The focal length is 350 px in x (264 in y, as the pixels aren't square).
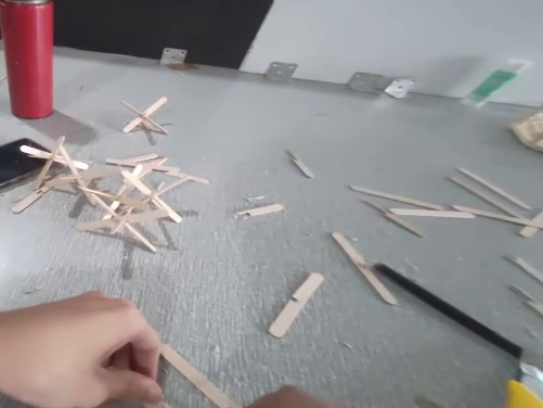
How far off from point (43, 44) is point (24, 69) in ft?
0.157

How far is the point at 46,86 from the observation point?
40.0 centimetres

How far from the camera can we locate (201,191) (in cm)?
42.4

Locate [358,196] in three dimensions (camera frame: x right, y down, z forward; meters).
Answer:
(0.091, -0.015, 0.523)

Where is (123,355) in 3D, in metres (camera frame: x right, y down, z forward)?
(-0.090, 0.136, 0.232)

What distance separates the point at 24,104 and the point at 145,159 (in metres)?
0.208

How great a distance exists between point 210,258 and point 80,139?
0.265 m

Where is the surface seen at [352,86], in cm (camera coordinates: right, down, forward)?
(15.1, -31.6, 86.3)

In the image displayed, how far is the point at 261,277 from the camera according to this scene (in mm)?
359

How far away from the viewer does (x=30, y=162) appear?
0.342m

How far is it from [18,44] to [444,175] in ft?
1.957

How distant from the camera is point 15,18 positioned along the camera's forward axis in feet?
0.994

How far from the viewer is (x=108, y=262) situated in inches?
11.80

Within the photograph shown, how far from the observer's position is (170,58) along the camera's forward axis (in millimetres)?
725

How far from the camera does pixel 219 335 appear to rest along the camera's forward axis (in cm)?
29.6

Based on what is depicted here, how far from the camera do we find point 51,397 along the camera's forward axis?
0.511 feet
